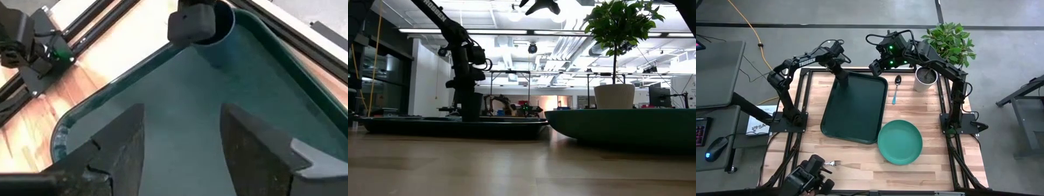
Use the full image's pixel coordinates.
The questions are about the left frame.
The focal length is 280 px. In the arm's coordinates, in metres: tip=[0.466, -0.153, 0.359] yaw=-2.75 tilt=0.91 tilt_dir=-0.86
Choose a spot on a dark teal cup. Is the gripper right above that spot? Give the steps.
Dark teal cup: at (221, 51)
Spot straight below the gripper: (256, 190)
Offset right in the picture ≈ -0.025 m
Offset up in the picture ≈ 0.236 m
Picture right, in the arm's axes = (cos(yaw), sin(yaw)) = (cos(-2.75), sin(-2.75)) = (-0.924, -0.382)
Picture up, in the arm's axes = (-sin(yaw), cos(yaw)) = (0.382, -0.924)
Move = offset right × picture right + offset up × picture up = -0.025 × (-0.924, -0.382) + 0.236 × (0.382, -0.924) = (0.113, -0.209) m
Target = tip + move = (0.466, -0.153) + (0.113, -0.209) = (0.579, -0.362) m
Length of the move = √(0.113² + (-0.209)²) = 0.238 m
Lined up (within 0.02 m)? 0.238 ≥ 0.02, so no
